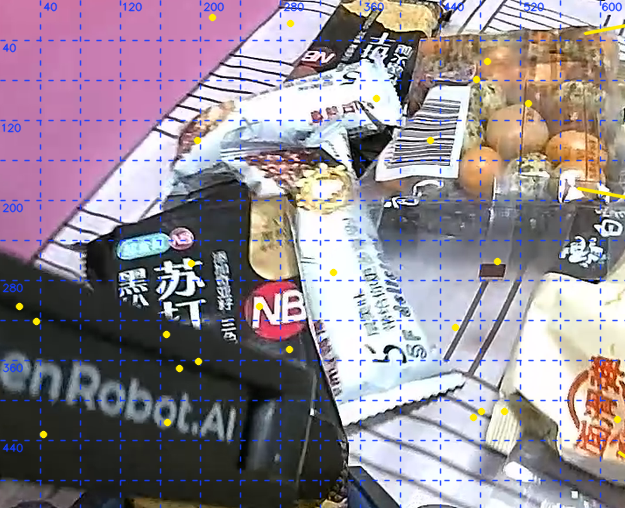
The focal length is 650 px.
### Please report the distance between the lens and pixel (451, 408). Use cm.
Roughly 19.8 centimeters

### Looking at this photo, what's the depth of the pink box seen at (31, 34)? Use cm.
Roughly 21.5 centimeters

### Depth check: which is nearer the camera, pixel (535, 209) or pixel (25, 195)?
Pixel (535, 209)

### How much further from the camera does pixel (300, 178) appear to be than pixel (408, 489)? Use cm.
Roughly 3.3 centimeters

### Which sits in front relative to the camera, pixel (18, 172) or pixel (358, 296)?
Pixel (358, 296)

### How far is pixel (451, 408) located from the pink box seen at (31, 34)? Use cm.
Roughly 19.4 centimeters

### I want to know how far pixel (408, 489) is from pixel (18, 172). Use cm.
Roughly 18.0 centimeters

